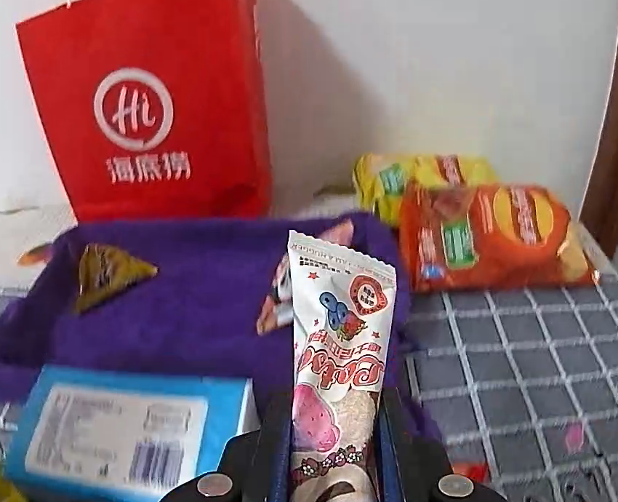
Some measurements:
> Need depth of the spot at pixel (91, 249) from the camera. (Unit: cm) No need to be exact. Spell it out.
Thirty-seven centimetres
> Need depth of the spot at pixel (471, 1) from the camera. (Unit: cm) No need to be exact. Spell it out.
Forty-three centimetres
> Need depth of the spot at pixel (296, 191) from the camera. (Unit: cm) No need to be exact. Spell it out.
Fifty-five centimetres
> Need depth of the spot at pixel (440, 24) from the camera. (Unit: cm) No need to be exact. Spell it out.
Forty-five centimetres
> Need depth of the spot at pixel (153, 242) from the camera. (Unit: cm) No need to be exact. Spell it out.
Forty-four centimetres
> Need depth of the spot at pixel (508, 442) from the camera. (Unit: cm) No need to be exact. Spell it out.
Twenty-six centimetres
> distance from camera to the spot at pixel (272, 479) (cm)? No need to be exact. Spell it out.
Eight centimetres
